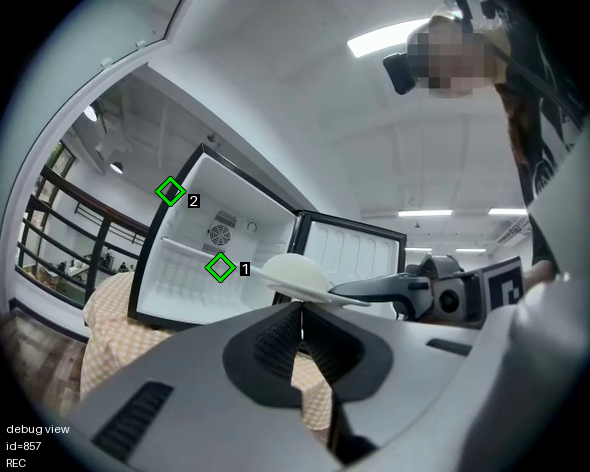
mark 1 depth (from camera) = 20.3in
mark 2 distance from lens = 9.6in
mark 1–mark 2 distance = 14.1in
